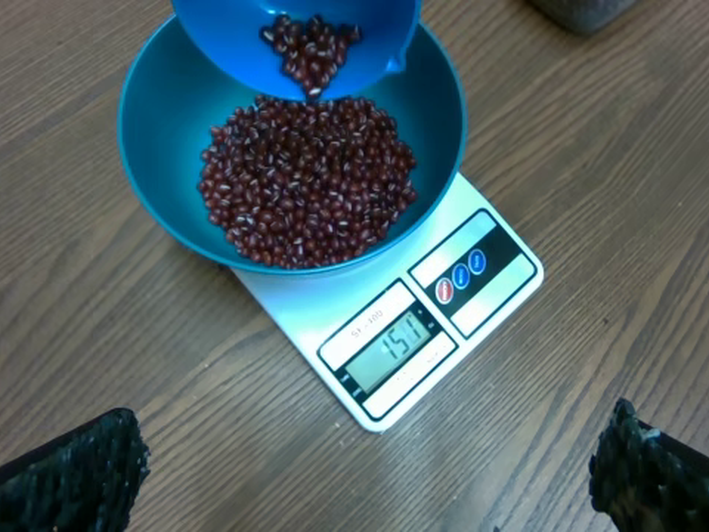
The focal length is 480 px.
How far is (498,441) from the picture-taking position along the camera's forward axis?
0.285 meters

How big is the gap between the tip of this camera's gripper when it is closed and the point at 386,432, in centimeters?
20.3

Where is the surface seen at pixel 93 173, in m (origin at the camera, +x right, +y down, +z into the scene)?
(-0.177, -0.063, 0.335)

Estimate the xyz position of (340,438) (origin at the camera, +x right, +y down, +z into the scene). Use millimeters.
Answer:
(-8, 102, 286)

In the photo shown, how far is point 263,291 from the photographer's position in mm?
294

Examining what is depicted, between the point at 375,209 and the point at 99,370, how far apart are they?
19.3cm

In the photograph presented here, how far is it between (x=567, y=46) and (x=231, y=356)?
0.345m

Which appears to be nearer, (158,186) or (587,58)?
(158,186)

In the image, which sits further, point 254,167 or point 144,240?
point 144,240

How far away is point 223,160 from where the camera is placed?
0.939 feet

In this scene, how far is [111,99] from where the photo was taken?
352 mm

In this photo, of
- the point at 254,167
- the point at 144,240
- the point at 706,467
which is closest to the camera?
the point at 706,467

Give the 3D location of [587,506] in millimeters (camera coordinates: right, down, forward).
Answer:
(138, 143, 275)

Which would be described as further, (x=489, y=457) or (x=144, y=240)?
(x=144, y=240)

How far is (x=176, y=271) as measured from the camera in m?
0.314

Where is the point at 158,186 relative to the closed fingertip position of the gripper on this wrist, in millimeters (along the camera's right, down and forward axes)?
(-102, -74, 151)

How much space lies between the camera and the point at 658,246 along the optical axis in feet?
1.061

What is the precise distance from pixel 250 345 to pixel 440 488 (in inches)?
5.62

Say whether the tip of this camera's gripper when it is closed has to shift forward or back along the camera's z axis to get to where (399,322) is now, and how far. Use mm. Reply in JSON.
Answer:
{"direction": "forward", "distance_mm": 193}

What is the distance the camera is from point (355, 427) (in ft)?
0.942

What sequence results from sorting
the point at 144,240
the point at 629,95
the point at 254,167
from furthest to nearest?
the point at 629,95
the point at 144,240
the point at 254,167

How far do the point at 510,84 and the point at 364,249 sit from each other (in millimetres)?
193

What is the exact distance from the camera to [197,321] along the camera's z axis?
0.305m

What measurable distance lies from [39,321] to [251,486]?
167mm

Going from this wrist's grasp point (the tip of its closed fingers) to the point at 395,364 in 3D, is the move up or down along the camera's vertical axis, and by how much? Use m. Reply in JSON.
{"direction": "down", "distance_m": 0.024}

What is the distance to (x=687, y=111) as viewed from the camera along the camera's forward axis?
35.6 centimetres

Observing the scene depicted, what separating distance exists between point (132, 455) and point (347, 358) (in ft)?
0.630
